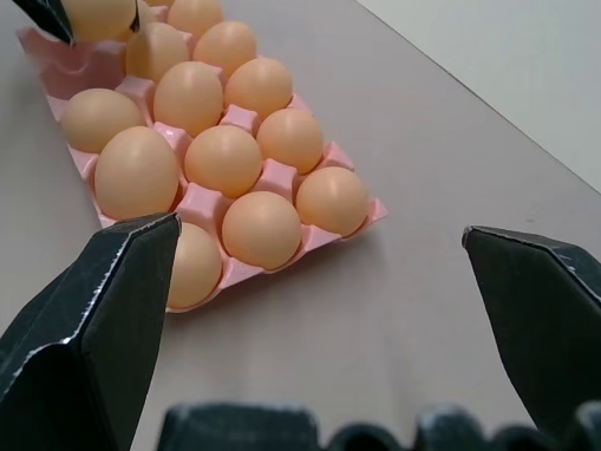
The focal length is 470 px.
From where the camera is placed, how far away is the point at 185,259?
200mm

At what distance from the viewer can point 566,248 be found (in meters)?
0.075

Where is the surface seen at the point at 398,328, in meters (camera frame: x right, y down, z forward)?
(0.049, 0.052, 0.238)

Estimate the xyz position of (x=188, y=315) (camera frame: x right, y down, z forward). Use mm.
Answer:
(-54, 44, 228)

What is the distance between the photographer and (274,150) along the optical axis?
0.840 feet

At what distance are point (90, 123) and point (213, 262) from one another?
0.100 meters

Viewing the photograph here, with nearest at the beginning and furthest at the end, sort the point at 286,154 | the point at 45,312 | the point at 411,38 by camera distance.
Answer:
1. the point at 45,312
2. the point at 286,154
3. the point at 411,38

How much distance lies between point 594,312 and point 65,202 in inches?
10.18

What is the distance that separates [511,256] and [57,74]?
11.08 inches

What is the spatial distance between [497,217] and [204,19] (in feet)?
0.793

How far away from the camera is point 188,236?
0.682 feet

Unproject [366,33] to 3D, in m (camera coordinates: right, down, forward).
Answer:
(0.061, -0.178, 0.425)

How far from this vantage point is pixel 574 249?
75 millimetres

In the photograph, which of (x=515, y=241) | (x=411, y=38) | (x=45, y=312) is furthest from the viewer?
(x=411, y=38)

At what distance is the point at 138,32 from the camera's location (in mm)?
282

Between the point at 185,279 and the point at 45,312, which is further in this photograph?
the point at 185,279

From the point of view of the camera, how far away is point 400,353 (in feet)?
0.756

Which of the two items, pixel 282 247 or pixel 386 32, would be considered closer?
pixel 282 247

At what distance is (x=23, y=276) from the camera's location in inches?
8.90

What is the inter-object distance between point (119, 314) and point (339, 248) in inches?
8.09

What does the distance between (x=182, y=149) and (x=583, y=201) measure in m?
0.274

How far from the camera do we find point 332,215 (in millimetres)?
238

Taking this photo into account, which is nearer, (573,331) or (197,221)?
(573,331)
